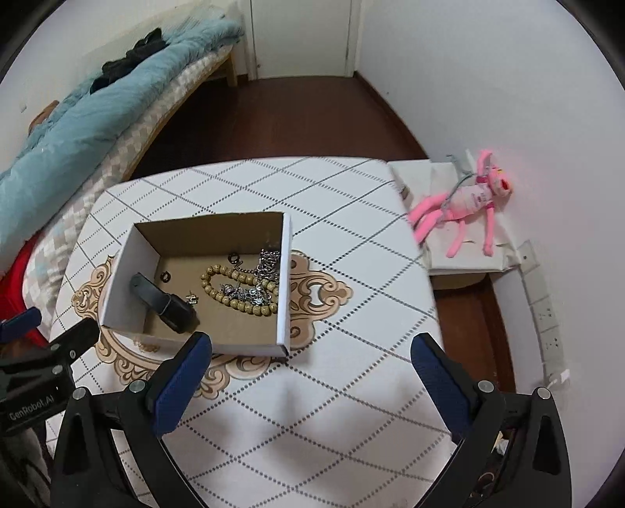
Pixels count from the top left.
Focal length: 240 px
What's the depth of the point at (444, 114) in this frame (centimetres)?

It's 74 centimetres away.

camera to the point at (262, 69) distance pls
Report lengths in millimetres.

Roughly 1556 millimetres.

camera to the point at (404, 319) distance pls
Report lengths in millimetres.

About 242 millimetres.

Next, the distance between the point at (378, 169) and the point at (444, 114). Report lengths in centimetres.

About 76 centimetres, straight-line.

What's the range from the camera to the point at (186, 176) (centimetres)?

I'd estimate 35 centimetres.

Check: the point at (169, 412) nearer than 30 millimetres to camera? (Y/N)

N.

